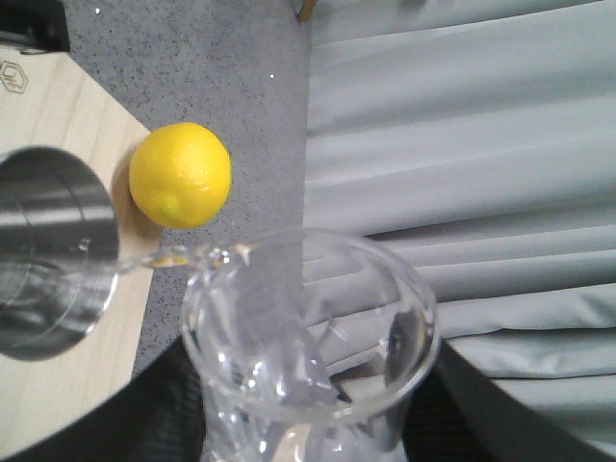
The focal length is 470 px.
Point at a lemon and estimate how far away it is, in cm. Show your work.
Position in the image: (180, 166)
Opposite edges: (179, 123), (179, 227)
Apparent size = 227 - 123 = 104 px
True size ≈ 7.0 cm
Depth = focal length × true size / apparent size = 470 × 7.0 / 104 = 31.6 cm
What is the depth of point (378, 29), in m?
0.79
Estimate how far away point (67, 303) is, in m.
0.12
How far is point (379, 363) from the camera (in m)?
0.14
